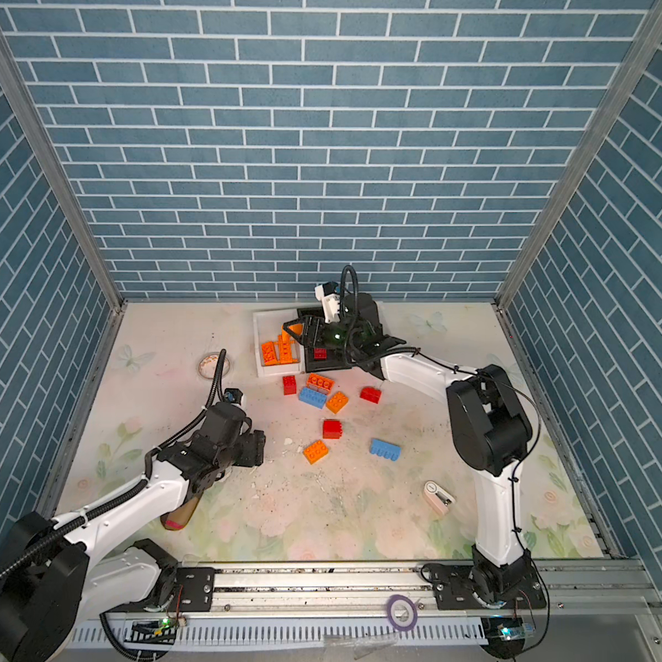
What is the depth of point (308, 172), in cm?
95.5
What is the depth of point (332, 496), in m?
0.866
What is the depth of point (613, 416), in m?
0.850
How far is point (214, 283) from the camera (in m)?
1.222
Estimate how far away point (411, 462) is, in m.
0.921
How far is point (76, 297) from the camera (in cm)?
106.6
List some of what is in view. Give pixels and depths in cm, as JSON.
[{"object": "white pink small device", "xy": [437, 496], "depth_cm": 84.8}, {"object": "purple tape ring", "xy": [402, 613], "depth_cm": 73.0}, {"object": "small orange lego square", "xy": [337, 401], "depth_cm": 99.3}, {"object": "red curved lego", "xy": [366, 393], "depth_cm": 100.5}]
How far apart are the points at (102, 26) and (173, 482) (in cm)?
81.2
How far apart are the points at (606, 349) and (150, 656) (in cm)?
105.9
